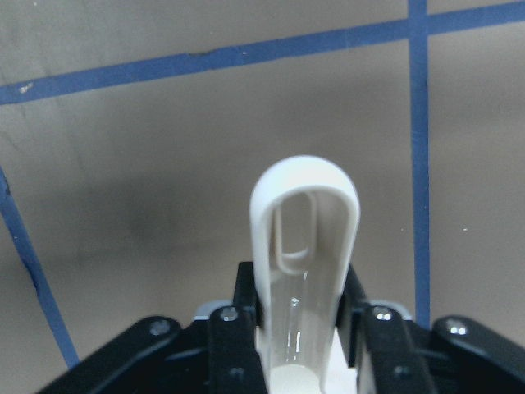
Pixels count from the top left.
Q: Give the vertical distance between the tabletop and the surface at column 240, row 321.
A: It's 4.7 inches up.
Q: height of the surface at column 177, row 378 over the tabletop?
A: Its height is 4.9 inches.
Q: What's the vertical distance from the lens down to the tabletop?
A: It's 8.2 inches up.
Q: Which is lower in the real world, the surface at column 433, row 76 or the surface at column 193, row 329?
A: The surface at column 433, row 76 is lower.
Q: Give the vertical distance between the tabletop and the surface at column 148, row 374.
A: It's 5.2 inches up.
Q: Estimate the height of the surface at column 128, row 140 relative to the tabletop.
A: It's 0.0 inches up.
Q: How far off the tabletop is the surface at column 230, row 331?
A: It's 4.9 inches up.
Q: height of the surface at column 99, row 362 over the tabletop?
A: It's 5.3 inches up.
